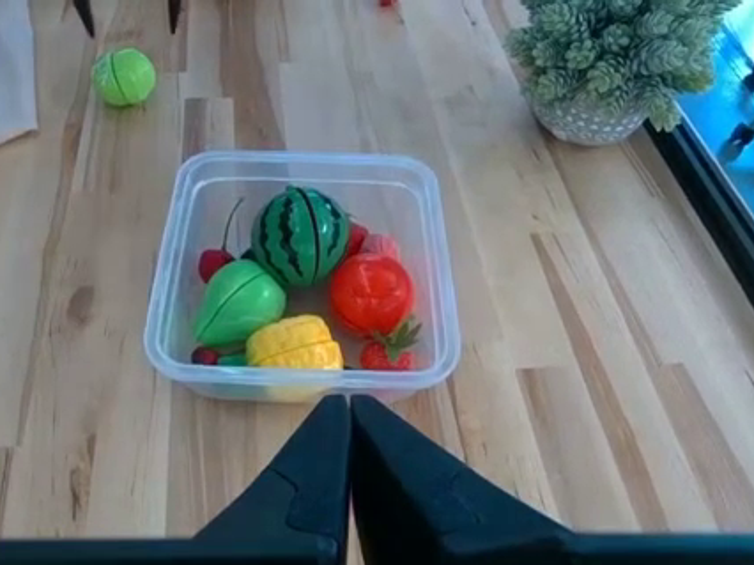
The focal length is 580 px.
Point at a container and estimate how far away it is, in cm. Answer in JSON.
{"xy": [381, 185], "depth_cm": 38.9}
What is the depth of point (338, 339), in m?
0.383
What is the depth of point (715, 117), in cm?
191.0
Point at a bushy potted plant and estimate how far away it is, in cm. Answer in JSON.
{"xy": [613, 54], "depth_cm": 40.1}
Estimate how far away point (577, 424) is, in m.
0.352
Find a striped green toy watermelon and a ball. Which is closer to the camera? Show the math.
Striped green toy watermelon: at (301, 227), depth ≈ 36.8 cm
Ball: at (121, 69), depth ≈ 48.5 cm
Compare the depths: 36.8 < 48.5
Answer: striped green toy watermelon
